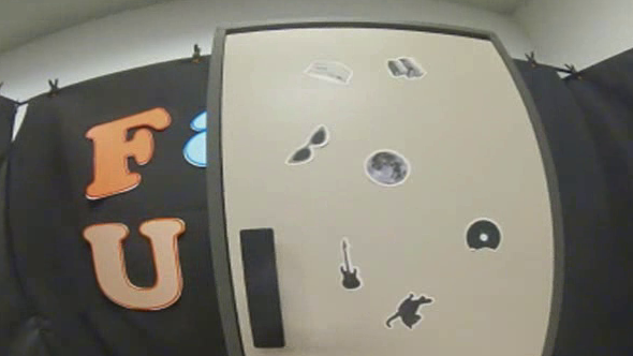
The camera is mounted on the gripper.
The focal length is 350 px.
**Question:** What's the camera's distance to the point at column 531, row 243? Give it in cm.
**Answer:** 32.9 cm

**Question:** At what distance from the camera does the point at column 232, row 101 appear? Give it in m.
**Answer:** 0.366 m

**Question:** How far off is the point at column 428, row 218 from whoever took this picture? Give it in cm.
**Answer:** 33.6 cm

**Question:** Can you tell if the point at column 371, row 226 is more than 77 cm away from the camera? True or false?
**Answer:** False

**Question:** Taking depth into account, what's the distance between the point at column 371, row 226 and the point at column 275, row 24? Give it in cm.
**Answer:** 31.5 cm

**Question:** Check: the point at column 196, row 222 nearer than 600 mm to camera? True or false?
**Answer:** False

